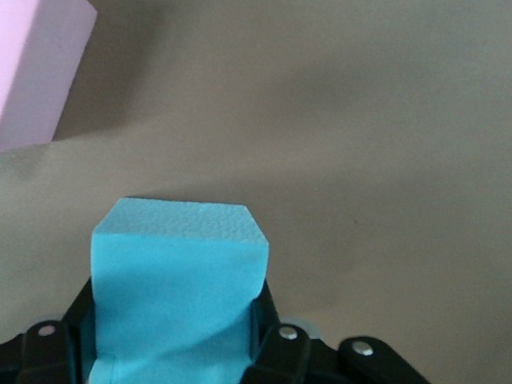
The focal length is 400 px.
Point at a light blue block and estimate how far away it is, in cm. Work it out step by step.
Position in the image: (177, 266)
Opposite edges: (95, 298), (252, 300)
Span in pixels = sqrt((252 - 95)**2 + (300 - 298)**2) = 157 px
Physical span ~ 5.3 cm
Depth = focal length * physical span / span in pixels = 400 * 5.3 / 157 = 13.5 cm
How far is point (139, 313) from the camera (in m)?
0.134
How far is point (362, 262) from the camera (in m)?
0.191
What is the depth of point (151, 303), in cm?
13.4
